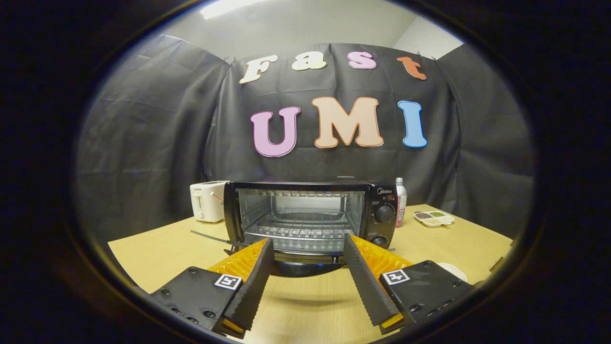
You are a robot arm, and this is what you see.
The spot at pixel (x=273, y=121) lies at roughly 31 inches from the camera.
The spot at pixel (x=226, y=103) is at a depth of 33 inches.
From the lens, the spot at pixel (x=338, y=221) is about 18 inches away.
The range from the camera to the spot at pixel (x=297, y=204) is 20 inches.
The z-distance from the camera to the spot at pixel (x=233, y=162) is 34 inches.
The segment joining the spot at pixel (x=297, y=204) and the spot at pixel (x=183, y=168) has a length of 29 inches.
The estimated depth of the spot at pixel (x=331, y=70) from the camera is 28 inches.
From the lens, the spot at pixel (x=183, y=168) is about 27 inches away.
